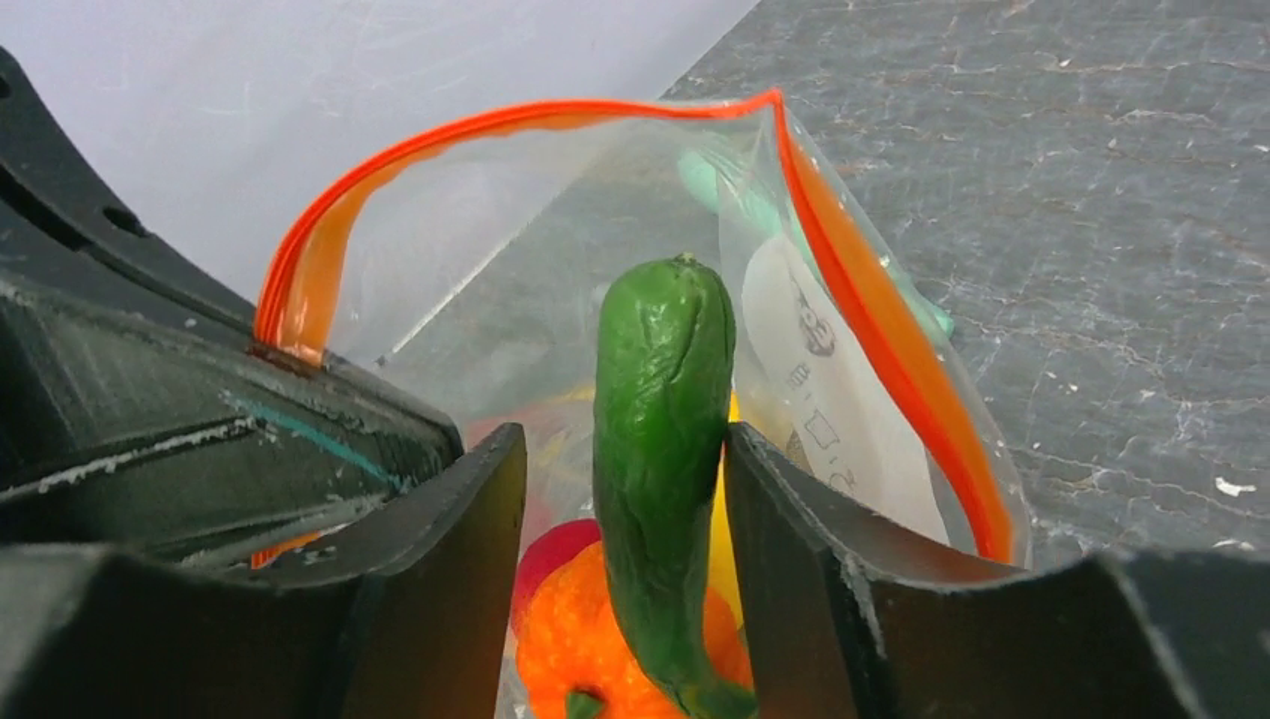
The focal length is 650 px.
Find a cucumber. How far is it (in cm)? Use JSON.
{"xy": [668, 322], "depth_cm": 11.8}
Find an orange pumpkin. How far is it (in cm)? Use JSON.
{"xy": [575, 662], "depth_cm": 21.2}
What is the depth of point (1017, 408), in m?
0.297
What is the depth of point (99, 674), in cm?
3.4
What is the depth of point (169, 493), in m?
0.117
